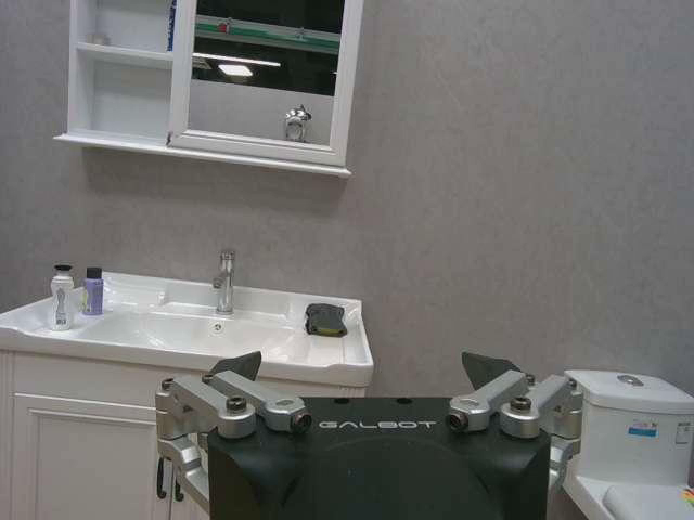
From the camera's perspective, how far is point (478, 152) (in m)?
1.224

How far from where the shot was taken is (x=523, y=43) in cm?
117.8

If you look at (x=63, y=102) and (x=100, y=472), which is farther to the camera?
(x=63, y=102)

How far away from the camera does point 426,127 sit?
121.4 centimetres

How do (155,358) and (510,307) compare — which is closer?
(155,358)

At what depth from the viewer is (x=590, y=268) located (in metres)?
1.274

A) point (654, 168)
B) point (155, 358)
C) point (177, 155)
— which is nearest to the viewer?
point (155, 358)

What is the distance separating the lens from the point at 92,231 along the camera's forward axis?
1.253m

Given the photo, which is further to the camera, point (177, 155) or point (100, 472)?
point (177, 155)

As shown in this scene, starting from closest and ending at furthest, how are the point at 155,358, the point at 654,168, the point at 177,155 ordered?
the point at 155,358, the point at 177,155, the point at 654,168

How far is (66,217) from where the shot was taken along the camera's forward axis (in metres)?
1.245

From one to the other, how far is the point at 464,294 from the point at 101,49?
48.06 inches

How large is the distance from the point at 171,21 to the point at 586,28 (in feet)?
3.765

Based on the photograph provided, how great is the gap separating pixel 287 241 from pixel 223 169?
0.278m

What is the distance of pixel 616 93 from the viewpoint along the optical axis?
119.8 cm

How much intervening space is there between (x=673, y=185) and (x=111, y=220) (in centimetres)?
166.6

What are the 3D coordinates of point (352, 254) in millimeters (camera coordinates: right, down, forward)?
(33, -27, 1269)

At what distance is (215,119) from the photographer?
1156mm

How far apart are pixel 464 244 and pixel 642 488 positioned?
2.732ft

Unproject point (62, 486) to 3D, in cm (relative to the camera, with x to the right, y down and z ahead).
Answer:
(-59.0, 47.4, 88.6)

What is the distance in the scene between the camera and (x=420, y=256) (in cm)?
126.9

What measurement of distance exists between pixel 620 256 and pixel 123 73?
5.066 ft

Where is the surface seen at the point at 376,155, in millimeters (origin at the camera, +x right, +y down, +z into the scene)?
(101, -312, 1227)
